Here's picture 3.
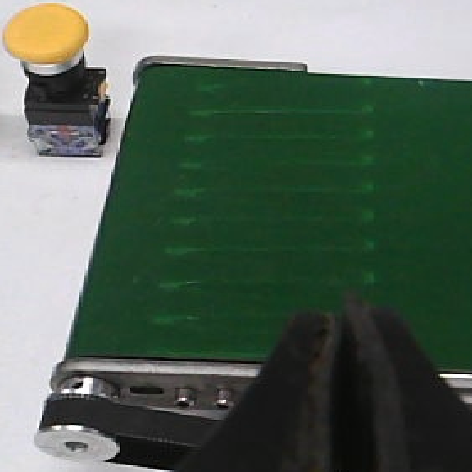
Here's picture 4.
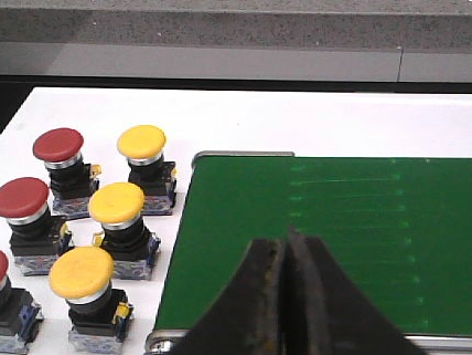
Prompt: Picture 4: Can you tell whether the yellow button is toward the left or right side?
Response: Left.

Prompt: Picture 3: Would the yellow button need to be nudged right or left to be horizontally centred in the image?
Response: Right.

